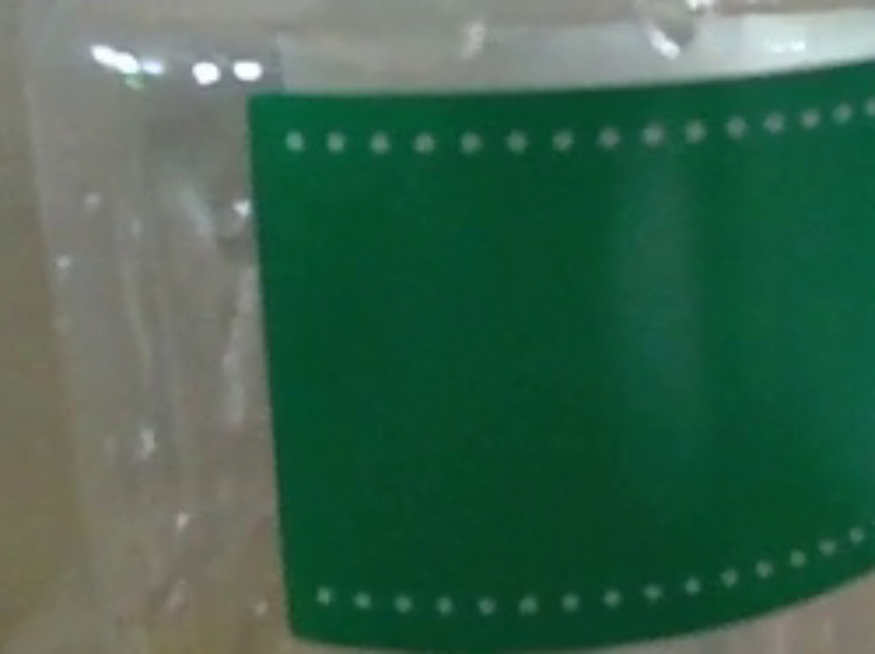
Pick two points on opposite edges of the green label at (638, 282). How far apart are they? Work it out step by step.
Actual size ≈ 3.0 cm
Endpoints: (621, 89), (669, 633)
Size in pixels = √((669 - 621)² + (633 - 89)²) = 546 px
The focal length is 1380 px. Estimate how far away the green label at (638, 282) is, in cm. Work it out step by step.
Distance = focal length × actual size / size in pixels = 1380 × 3.0 / 546 = 7.6 cm
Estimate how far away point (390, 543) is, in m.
0.074
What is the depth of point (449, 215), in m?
0.070
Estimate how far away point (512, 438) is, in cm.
7.3
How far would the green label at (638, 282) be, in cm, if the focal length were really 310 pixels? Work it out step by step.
Distance = focal length × actual size / size in pixels = 310 × 3.0 / 546 = 1.7 cm
